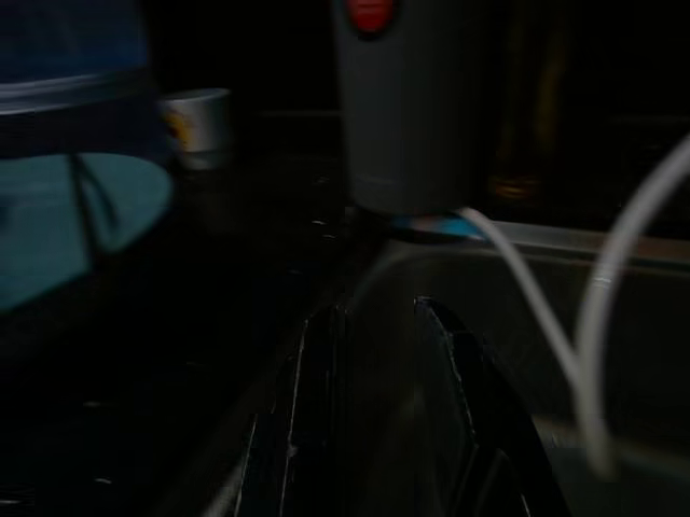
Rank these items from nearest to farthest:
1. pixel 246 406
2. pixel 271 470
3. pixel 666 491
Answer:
pixel 271 470 < pixel 246 406 < pixel 666 491

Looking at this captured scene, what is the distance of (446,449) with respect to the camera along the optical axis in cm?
7.4

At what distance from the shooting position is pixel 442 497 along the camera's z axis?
6.9 centimetres

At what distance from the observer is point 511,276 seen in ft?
1.202

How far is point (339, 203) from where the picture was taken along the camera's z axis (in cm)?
40.6

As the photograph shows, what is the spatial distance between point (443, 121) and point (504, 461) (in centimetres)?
29.9

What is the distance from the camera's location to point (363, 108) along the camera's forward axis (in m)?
0.339

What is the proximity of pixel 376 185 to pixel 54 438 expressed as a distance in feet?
0.886

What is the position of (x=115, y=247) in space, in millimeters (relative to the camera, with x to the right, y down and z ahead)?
(-113, -2, 215)

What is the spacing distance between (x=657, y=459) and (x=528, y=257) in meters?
0.215

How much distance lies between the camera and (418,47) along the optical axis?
0.298m

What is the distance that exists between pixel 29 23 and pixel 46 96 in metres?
0.079

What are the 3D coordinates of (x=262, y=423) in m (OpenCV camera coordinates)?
(-0.013, 0.027, 0.069)

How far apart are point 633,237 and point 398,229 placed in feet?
0.651

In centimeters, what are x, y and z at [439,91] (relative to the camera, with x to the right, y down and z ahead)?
(6.8, -11.6, 31.6)

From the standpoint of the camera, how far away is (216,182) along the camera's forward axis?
477mm

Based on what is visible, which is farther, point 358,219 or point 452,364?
point 358,219

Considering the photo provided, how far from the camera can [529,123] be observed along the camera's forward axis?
1.164ft

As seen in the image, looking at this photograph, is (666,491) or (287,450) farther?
(666,491)

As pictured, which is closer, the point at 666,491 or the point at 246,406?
the point at 246,406

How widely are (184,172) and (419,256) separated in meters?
0.304

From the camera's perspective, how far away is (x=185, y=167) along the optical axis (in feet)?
1.710

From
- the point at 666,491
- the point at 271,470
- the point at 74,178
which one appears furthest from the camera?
the point at 666,491
